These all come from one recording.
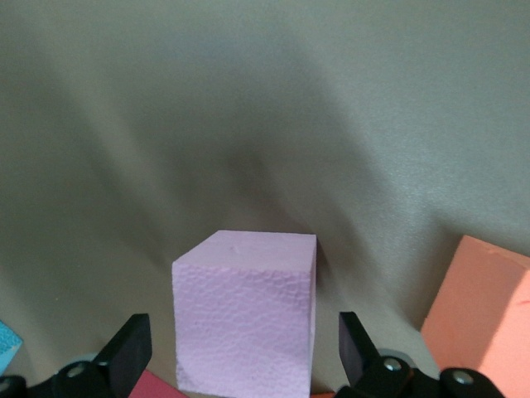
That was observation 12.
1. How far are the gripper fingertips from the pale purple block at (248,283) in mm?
51 millimetres
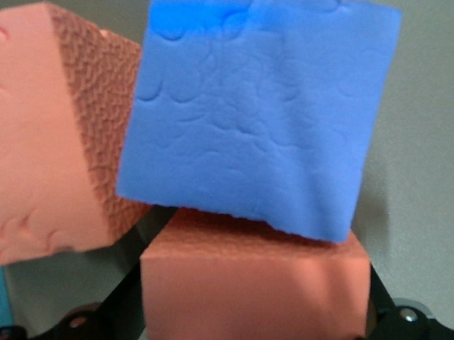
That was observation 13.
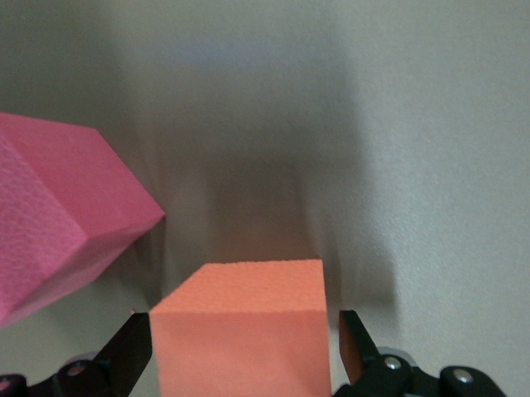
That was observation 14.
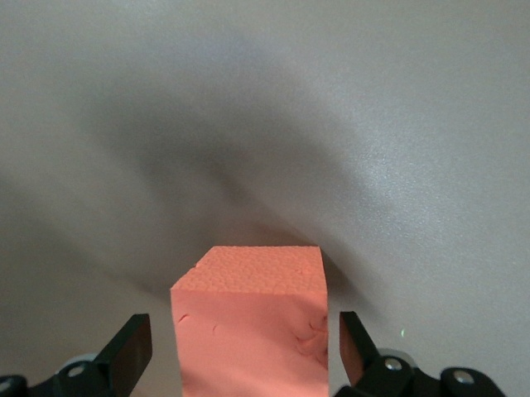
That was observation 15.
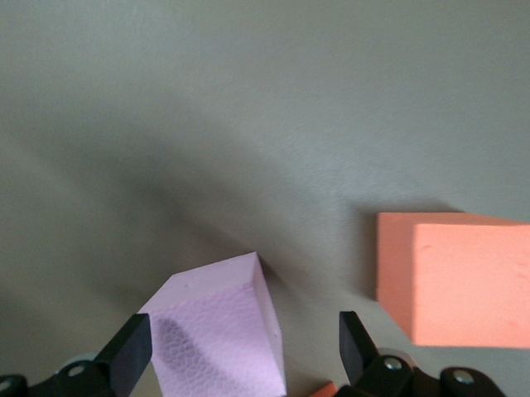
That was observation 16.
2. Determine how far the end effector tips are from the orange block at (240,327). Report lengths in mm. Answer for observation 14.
66 millimetres
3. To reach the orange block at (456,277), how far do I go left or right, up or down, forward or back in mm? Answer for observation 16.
right by 99 millimetres / up by 25 millimetres / back by 14 millimetres
